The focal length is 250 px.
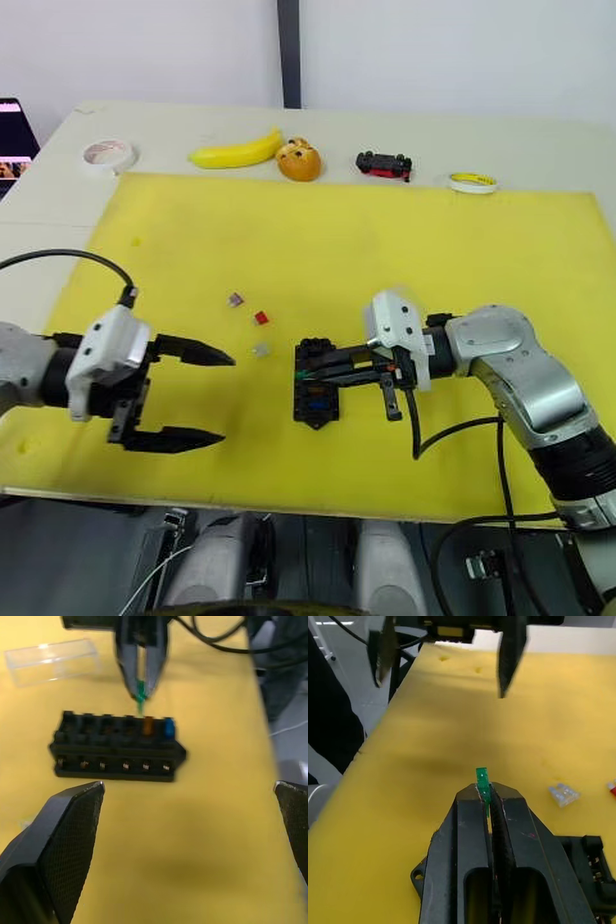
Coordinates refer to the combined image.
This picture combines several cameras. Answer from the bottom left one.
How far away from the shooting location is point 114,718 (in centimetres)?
20.5

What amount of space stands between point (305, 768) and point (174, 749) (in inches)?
12.98

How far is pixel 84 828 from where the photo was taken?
82mm

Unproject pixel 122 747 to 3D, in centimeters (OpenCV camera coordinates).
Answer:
(-2.4, -1.7, 19.2)

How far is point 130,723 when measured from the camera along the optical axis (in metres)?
0.204

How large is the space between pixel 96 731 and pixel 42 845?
14.9cm

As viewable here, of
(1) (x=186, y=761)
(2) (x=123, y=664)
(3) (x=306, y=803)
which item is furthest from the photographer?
(1) (x=186, y=761)

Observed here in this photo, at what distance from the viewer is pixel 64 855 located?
6.7 centimetres

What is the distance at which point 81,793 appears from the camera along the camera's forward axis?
0.272ft

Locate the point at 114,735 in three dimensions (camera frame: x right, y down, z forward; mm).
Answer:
(-31, -27, 199)

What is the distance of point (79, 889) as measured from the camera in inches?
2.95

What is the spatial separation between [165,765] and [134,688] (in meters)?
0.067

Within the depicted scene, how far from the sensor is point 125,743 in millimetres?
192

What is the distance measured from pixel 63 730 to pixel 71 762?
0.086ft

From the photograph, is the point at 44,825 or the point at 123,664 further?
the point at 123,664

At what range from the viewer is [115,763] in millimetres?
203

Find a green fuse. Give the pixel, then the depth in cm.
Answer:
(140,691), 15.6 cm

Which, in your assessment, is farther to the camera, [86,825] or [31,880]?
[86,825]
